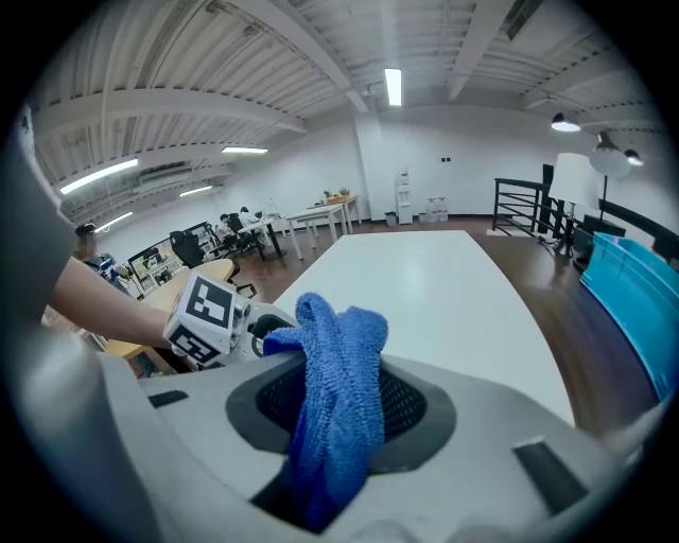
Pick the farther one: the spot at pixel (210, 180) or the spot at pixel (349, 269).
The farther one is the spot at pixel (210, 180).

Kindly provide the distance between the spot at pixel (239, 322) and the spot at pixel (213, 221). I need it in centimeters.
approx 698 cm

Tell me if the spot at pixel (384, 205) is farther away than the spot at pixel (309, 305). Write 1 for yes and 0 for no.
1

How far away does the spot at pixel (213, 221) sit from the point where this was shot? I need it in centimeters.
Approximately 498 cm.

